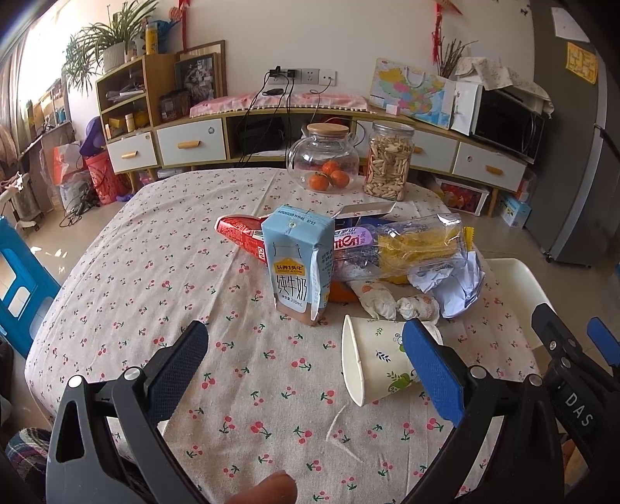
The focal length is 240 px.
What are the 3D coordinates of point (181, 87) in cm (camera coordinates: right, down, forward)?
(-67.7, -92.5, 93.5)

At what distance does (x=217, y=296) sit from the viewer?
0.872 feet

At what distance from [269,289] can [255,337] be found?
0.224 feet

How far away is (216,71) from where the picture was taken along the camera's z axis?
89.4cm

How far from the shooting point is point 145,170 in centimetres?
106.7

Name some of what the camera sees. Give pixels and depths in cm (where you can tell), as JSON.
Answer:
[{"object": "upright light-blue milk carton", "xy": [297, 264], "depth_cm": 20.0}, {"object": "crumpled pale-blue bag", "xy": [453, 283], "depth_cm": 22.3}, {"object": "red snack wrapper", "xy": [236, 231], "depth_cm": 27.2}, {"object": "paper cup", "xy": [374, 365], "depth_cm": 15.4}, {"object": "white bin", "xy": [519, 283]}, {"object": "cherry-print table", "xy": [155, 279], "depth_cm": 28.4}]

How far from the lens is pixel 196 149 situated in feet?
3.083

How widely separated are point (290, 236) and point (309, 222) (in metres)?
0.019

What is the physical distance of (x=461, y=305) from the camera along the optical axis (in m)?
0.207

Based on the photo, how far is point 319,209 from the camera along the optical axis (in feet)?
1.379

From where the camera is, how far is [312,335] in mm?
238

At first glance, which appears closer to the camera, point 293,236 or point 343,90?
point 293,236

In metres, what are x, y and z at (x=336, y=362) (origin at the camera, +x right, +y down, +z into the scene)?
(0.030, 0.102, 0.214)

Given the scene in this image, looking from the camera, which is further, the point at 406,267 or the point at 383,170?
the point at 383,170

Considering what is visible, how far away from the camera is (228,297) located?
26.5 cm

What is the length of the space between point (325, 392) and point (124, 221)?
503 millimetres

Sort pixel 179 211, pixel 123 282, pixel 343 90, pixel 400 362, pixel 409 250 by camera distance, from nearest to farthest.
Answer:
pixel 400 362
pixel 409 250
pixel 123 282
pixel 179 211
pixel 343 90

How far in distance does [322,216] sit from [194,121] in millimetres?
1008
